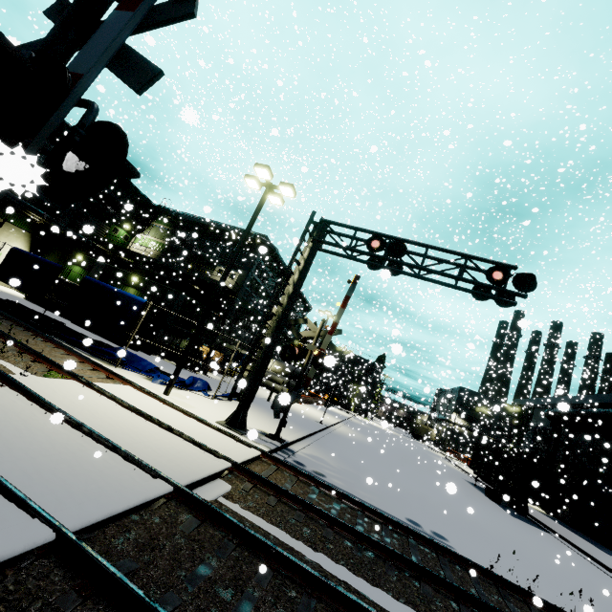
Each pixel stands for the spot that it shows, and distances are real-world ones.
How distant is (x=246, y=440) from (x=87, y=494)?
634 cm

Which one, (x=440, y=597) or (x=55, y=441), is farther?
(x=440, y=597)

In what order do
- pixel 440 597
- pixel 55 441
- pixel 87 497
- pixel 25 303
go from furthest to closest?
1. pixel 25 303
2. pixel 440 597
3. pixel 55 441
4. pixel 87 497

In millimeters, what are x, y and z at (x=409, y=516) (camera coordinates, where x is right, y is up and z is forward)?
(3505, -7122, 10336)

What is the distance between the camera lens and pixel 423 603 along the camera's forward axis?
213 inches

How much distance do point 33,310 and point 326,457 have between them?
64.6 feet

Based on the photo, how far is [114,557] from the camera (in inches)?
139

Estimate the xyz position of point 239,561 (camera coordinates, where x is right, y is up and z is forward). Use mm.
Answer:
(-944, -3634, 4348)

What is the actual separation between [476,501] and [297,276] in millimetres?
19093

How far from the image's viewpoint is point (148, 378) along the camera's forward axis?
46.5ft

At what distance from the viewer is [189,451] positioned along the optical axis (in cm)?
716

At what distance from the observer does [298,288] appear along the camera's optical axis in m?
12.1

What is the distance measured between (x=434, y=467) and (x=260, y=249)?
110 feet

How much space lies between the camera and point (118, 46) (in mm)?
2322

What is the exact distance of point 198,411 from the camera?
11.2 metres

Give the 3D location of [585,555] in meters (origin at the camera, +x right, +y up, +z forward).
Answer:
(14.91, -13.28, 16.31)

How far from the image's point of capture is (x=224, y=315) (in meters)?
31.1

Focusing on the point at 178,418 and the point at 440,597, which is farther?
the point at 178,418

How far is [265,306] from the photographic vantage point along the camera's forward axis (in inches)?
1533

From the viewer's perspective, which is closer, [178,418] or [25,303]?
[178,418]

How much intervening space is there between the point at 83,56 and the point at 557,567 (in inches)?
751

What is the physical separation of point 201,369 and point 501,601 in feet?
69.4

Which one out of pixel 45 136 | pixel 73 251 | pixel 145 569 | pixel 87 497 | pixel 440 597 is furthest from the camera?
pixel 73 251
